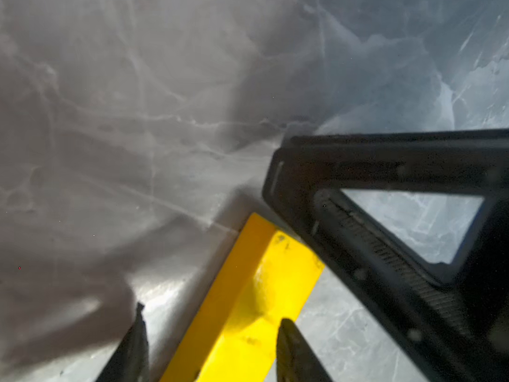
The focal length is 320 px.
gripper move toward the yellow block at <261, 289> - right 14 mm, then up 8 mm, then forward 10 mm
